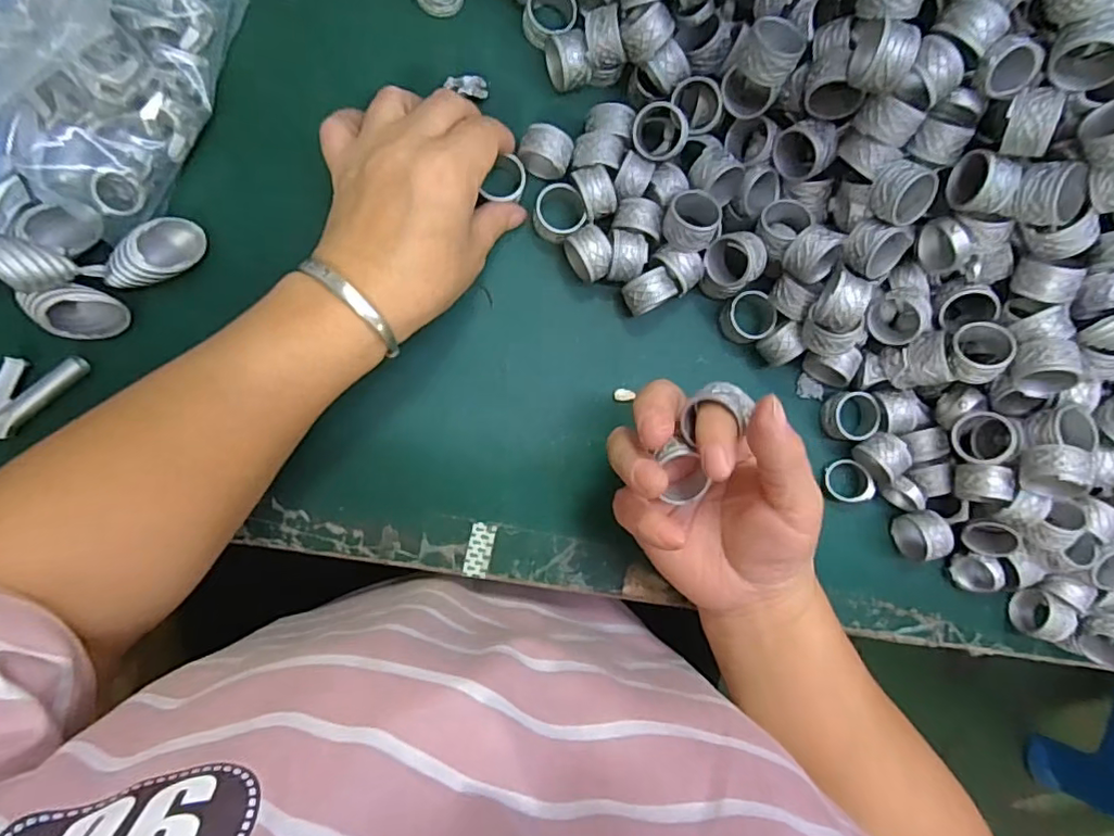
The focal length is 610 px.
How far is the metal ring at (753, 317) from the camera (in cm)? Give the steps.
Edge pixels: (718, 317), (778, 317)
True size: about 3.4 cm
Apparent size = 778 - 718 = 60 px
Depth = focal length * true size / apparent size = 610 * 3.4 / 60 = 34.6 cm
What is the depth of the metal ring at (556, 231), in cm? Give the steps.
Edge pixels: (559, 182), (559, 242)
True size: about 3.3 cm
Apparent size = 242 - 182 = 60 px
Depth = focal length * true size / apparent size = 610 * 3.3 / 60 = 33.5 cm
